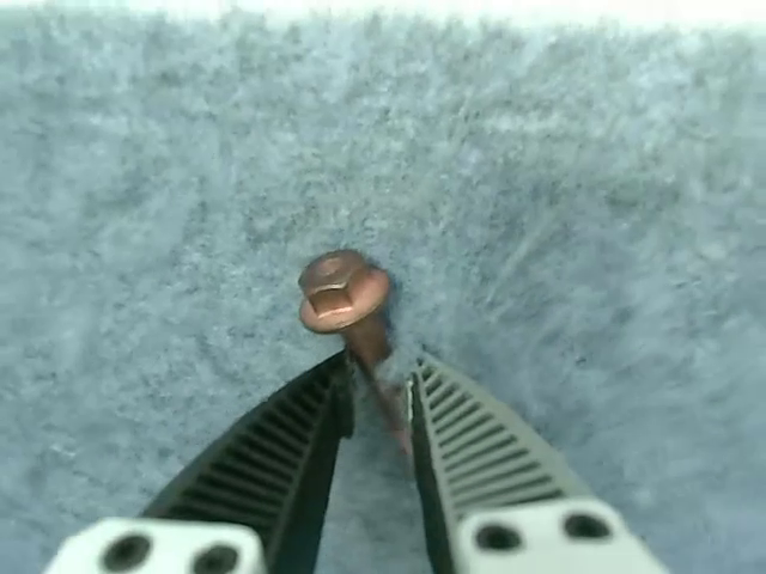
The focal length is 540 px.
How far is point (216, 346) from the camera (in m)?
0.130
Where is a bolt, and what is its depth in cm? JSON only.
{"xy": [344, 289], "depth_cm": 11.0}
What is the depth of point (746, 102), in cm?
9.8
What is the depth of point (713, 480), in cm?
14.5
